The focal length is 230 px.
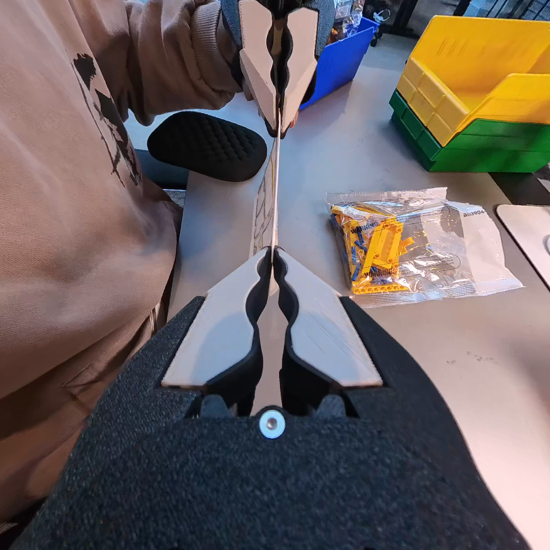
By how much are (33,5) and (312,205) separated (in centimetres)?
31.2

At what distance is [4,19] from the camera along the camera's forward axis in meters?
0.14

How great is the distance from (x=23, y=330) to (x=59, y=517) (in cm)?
13.8

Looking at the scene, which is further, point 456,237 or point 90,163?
point 456,237

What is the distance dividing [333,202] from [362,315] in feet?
1.00

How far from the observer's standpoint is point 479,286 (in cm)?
27.1

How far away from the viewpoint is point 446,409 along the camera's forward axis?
58 millimetres

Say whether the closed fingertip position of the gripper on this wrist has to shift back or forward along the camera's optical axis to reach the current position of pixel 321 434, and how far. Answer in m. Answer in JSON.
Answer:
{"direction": "back", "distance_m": 0.103}

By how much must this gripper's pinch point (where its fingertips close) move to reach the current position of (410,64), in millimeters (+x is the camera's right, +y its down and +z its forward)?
(256, -384, 284)

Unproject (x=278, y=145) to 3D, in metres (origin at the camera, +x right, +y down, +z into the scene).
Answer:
(0.002, -0.097, 0.172)

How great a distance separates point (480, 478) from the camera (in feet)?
0.15

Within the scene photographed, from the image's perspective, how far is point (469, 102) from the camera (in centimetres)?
50.1

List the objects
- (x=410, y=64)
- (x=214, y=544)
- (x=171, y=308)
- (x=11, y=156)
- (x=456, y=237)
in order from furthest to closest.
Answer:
(x=410, y=64) → (x=456, y=237) → (x=171, y=308) → (x=11, y=156) → (x=214, y=544)

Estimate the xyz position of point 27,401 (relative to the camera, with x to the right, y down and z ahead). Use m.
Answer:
(-0.196, 0.100, 0.183)

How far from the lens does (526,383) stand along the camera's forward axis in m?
0.26

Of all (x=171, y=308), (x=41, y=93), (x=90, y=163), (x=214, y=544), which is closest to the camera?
(x=214, y=544)

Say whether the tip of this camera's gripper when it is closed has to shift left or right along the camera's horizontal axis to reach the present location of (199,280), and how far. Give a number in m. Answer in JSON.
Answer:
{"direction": "left", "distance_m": 0.088}

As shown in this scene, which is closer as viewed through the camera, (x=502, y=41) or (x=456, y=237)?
(x=456, y=237)

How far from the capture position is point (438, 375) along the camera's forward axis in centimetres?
25.3

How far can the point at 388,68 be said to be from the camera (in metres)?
2.52

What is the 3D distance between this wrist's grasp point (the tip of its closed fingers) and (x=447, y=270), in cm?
24.5

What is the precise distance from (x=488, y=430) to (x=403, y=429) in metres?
0.28

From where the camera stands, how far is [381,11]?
3156 millimetres

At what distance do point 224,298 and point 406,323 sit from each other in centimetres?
26.2

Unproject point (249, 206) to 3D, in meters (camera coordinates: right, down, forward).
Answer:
(-0.038, -0.101, 0.339)

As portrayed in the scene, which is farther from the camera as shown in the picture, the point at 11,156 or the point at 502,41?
the point at 502,41

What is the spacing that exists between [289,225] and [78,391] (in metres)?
0.29
